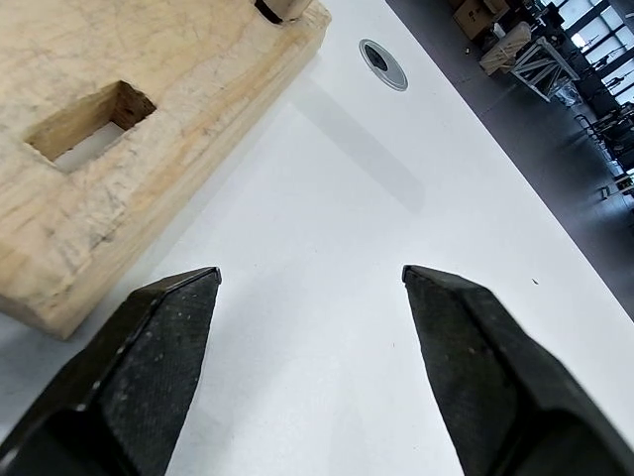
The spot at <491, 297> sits 6.8 centimeters from the camera.
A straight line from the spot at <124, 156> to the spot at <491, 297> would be 10.4 centimeters long.
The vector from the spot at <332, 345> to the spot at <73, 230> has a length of 9.8 centimeters.
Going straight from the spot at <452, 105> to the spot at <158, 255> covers 35.3 centimeters.
